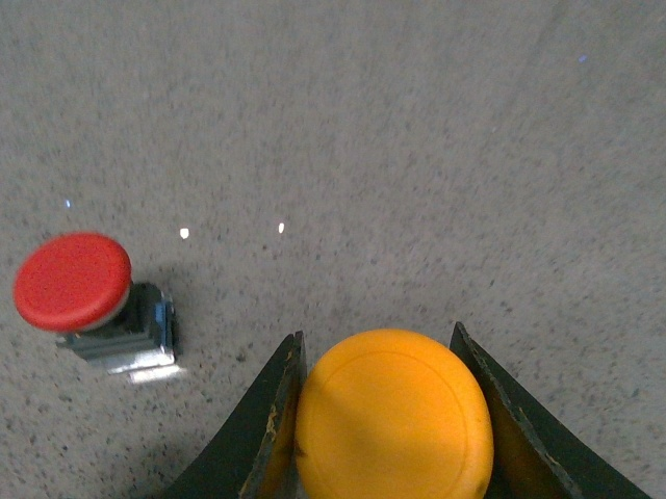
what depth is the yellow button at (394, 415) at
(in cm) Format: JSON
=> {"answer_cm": 8}
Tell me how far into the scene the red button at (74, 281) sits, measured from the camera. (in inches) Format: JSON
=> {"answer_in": 6}
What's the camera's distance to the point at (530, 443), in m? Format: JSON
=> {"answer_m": 0.07}
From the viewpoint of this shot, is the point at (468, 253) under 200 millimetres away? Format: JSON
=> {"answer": false}
